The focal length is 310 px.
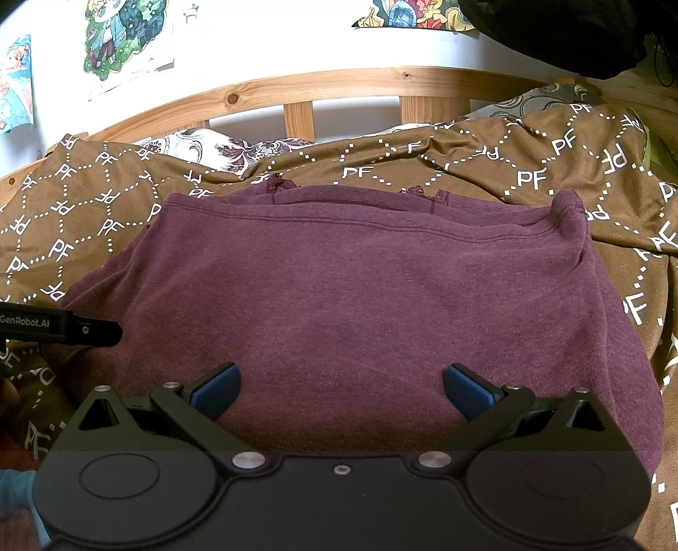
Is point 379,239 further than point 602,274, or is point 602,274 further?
point 379,239

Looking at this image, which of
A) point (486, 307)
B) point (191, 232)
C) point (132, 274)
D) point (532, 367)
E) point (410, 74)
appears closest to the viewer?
point (532, 367)

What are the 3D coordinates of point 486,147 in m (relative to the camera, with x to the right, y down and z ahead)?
(0.161, -0.162, 0.305)

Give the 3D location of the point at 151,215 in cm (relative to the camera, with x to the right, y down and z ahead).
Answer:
(-23.6, -9.3, 33.0)

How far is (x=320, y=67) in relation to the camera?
1.515 feet

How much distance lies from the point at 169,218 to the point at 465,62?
0.555 metres

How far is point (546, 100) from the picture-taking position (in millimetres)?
311

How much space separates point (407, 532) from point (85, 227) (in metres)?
0.428

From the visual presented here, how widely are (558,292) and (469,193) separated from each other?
0.487 feet

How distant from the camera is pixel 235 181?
1.303 feet

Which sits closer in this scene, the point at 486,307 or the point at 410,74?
the point at 486,307

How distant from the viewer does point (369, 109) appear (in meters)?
0.467

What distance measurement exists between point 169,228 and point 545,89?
52.6 cm

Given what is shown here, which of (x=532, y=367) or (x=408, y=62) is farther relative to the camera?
(x=408, y=62)

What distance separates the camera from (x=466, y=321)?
0.165 m

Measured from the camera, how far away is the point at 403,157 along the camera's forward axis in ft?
1.094

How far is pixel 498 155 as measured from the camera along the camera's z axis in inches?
11.48

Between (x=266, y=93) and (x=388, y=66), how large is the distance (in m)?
0.203

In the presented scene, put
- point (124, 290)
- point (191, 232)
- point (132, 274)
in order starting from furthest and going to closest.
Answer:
point (191, 232), point (132, 274), point (124, 290)

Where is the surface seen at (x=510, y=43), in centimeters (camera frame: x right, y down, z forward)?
(19.4, -28.8, 24.3)

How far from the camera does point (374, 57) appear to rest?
0.450 meters

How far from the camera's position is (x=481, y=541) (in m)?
0.034

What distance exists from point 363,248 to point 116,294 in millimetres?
188
